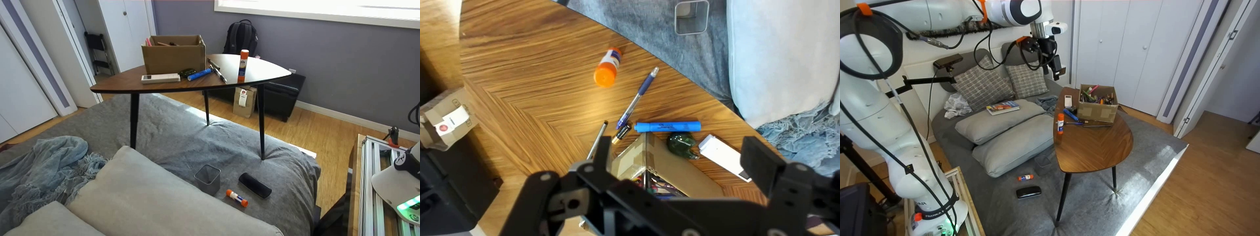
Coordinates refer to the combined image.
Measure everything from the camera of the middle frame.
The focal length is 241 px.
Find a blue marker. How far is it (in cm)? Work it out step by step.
Location: (667, 126)
Endpoints: (634, 127), (700, 126)
Size in pixels = √((700 − 634)² + (127 − 126)²) = 66 px
Actual size ≈ 12.0 cm
Distance = focal length × actual size ÷ size in pixels = 241 × 12.0 ÷ 66 = 43.8 cm
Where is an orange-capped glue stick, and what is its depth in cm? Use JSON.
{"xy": [607, 68], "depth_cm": 30.8}
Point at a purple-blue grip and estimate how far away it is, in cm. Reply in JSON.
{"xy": [637, 99], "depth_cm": 42.2}
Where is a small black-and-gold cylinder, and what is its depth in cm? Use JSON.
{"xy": [622, 133], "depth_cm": 45.8}
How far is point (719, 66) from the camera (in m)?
0.806
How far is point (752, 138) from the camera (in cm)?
14.9
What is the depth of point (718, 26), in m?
0.750
